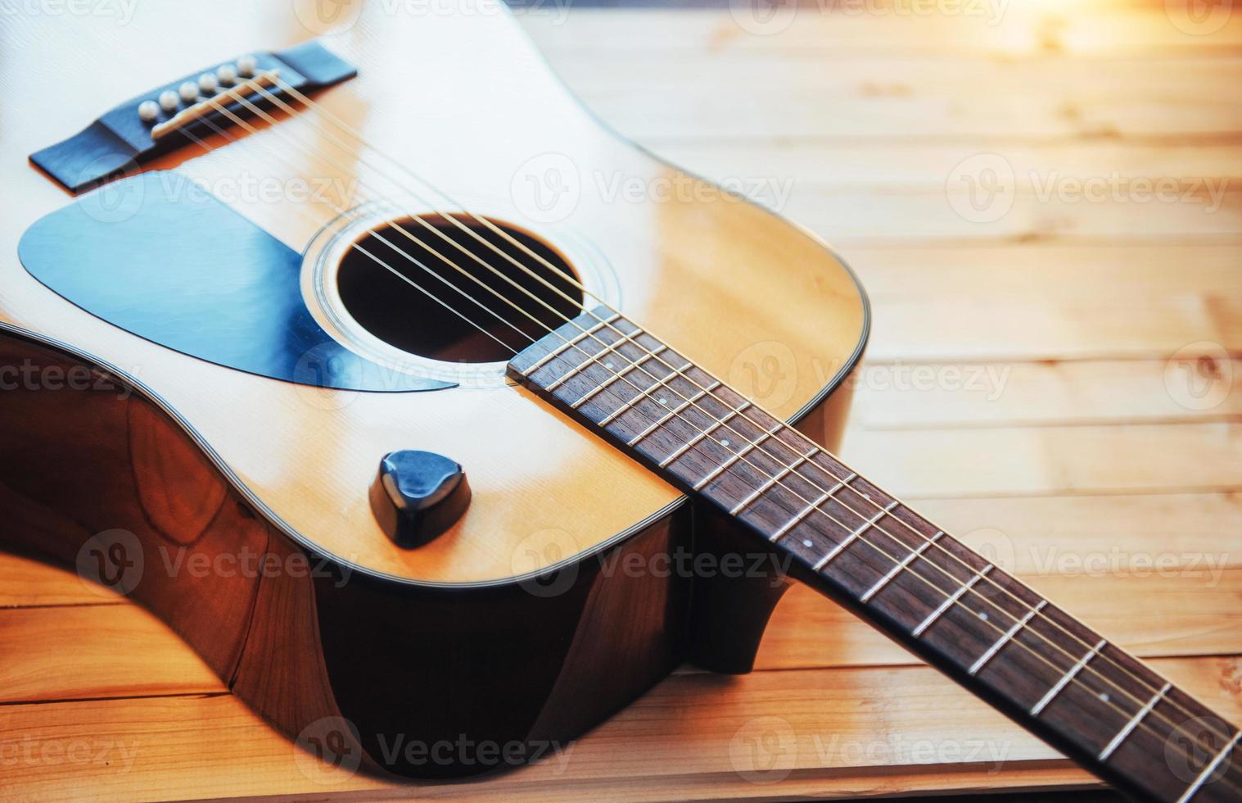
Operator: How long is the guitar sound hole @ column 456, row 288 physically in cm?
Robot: About 10.2cm
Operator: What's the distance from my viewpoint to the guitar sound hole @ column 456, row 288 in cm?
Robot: About 65.4cm
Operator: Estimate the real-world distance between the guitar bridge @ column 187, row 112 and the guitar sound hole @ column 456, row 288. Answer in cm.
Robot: About 14.5cm
